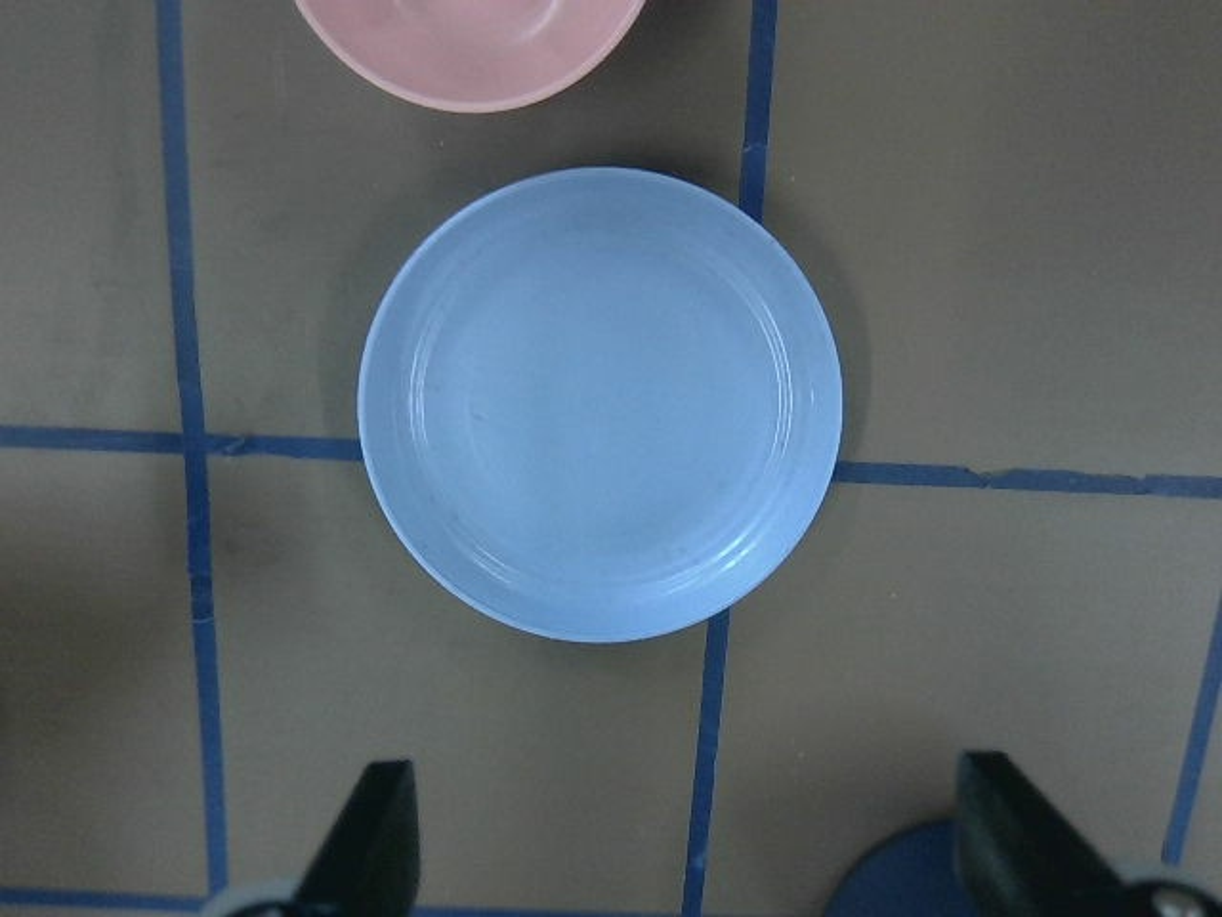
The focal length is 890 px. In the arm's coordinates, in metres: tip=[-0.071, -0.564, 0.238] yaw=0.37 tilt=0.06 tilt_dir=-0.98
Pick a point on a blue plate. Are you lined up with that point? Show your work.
Blue plate: pixel (600, 396)
Spot straight below the gripper: (636, 499)
Error right in the image ≈ -0.014 m
Error up in the image ≈ 0.047 m
Image right, in the arm's axes = (cos(yaw), sin(yaw)) = (cos(0.37), sin(0.37)) = (0.932, 0.362)
Image up, in the arm's axes = (-sin(yaw), cos(yaw)) = (-0.362, 0.932)
Move = error right × image right + error up × image up = -0.014 × (0.932, 0.362) + 0.047 × (-0.362, 0.932) = (-0.030, 0.039) m
Goal = tip + move = (-0.071, -0.564) + (-0.030, 0.039) = (-0.101, -0.525) m
Distance to move = √((-0.030)² + 0.039²) = 0.049 m
Lined up (within 0.02 m)? 0.049 ≥ 0.02, so no
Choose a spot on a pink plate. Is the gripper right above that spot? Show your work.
Pink plate: pixel (451, 56)
Spot straight below the gripper: (636, 499)
Error right in the image ≈ -0.067 m
Error up in the image ≈ 0.181 m
Image right, in the arm's axes = (cos(yaw), sin(yaw)) = (cos(0.37), sin(0.37)) = (0.932, 0.362)
Image up, in the arm's axes = (-sin(yaw), cos(yaw)) = (-0.362, 0.932)
Move = error right × image right + error up × image up = -0.067 × (0.932, 0.362) + 0.181 × (-0.362, 0.932) = (-0.128, 0.144) m
Goal = tip + move = (-0.071, -0.564) + (-0.128, 0.144) = (-0.199, -0.420) m
Distance to move = √((-0.128)² + 0.144²) = 0.193 m
Lined up (within 0.02 m)? 0.193 ≥ 0.02, so no
